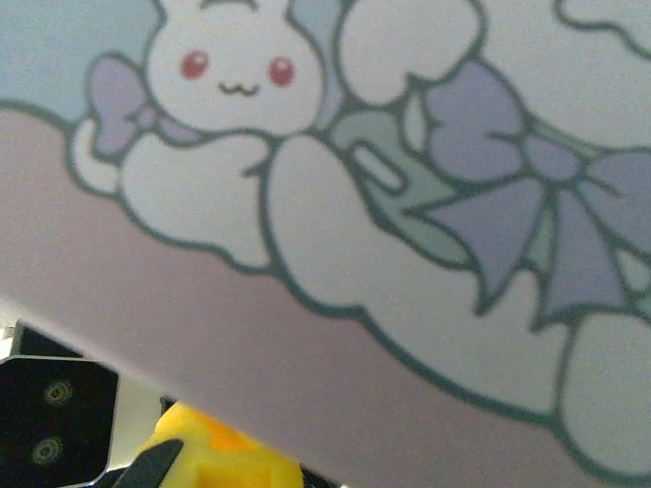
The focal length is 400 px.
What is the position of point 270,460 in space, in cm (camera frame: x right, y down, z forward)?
(-0.8, 3.2, 5.9)

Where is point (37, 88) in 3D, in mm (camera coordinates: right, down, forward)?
(-44, -24, 61)

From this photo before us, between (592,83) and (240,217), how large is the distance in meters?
0.051

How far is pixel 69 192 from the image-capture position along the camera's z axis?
0.193 feet

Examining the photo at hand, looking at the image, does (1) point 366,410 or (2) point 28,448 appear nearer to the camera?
(1) point 366,410

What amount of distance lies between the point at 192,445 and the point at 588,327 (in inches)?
2.33

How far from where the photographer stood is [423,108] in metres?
0.055

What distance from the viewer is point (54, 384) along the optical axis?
136 mm

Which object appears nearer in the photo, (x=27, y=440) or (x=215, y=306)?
(x=215, y=306)

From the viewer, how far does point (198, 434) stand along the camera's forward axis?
0.213ft

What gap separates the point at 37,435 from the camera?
0.132 metres

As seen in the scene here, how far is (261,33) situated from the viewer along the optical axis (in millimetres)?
58

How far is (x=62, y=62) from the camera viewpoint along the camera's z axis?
0.199ft

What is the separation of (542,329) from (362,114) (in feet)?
0.121

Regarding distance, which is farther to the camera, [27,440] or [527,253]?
[27,440]

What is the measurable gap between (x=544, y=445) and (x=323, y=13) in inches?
2.56

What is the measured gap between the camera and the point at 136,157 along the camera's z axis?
2.28 inches

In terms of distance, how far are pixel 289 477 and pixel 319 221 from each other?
0.120ft

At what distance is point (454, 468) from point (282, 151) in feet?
0.157

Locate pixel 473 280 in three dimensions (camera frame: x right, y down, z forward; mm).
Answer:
(19, 5, 52)

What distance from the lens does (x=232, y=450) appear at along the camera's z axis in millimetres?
62
